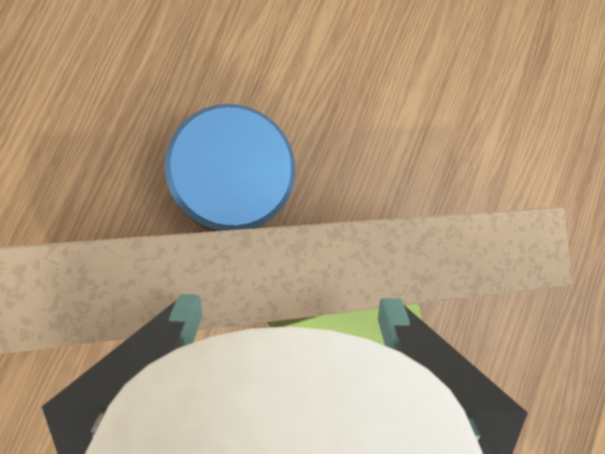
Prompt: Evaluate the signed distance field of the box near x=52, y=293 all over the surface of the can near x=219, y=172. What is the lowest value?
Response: 0.5 cm.

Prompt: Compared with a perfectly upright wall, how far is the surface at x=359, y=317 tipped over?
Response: 90°.

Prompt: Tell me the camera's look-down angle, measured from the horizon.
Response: 78°.

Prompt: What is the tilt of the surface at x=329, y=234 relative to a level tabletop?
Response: 0°.

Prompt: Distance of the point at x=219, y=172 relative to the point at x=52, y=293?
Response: 13.8 cm.

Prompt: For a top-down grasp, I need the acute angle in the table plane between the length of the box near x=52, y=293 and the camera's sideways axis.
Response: 5°.

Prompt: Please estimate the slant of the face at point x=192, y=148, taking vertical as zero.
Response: 90°.

